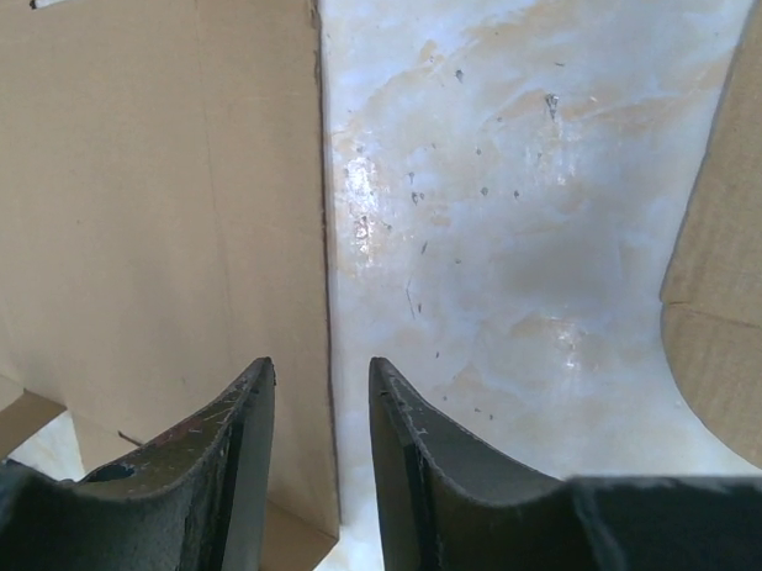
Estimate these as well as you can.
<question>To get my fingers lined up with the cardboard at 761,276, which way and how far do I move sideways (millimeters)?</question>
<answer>114 millimeters right</answer>
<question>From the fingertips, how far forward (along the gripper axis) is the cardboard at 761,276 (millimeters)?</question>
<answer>10 millimeters</answer>
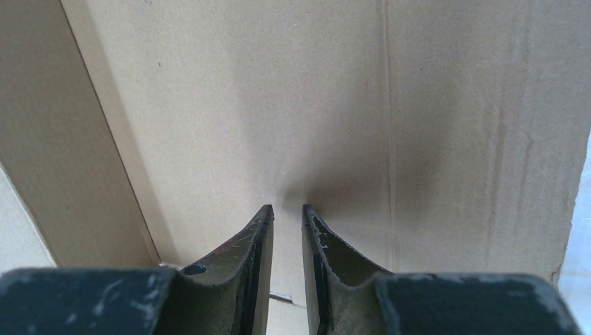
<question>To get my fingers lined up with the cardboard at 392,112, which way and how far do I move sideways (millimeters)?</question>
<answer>40 millimeters right</answer>
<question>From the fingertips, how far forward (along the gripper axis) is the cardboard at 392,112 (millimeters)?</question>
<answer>7 millimeters</answer>
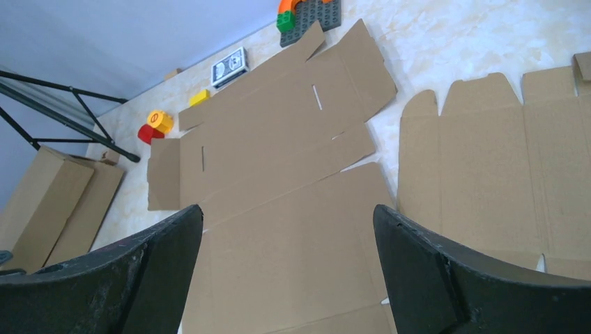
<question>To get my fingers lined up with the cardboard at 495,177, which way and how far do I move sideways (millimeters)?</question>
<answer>229 millimeters right</answer>
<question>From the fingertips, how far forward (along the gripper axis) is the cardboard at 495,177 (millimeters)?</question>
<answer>128 millimeters</answer>
